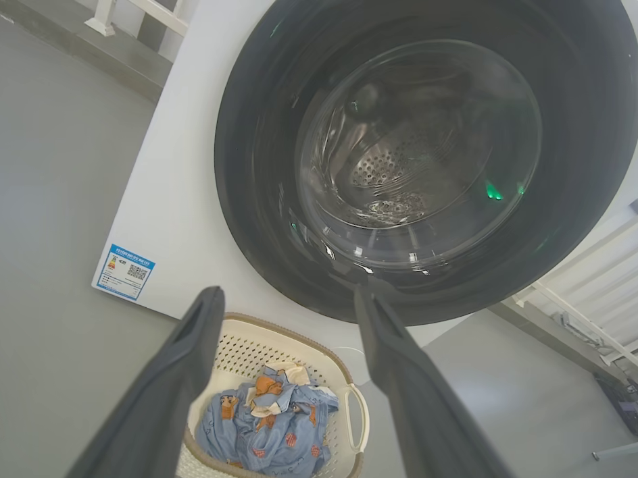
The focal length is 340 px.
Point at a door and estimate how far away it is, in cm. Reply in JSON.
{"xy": [272, 223], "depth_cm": 42.2}
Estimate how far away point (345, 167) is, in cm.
46.4
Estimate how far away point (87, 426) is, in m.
0.42
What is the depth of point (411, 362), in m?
0.08
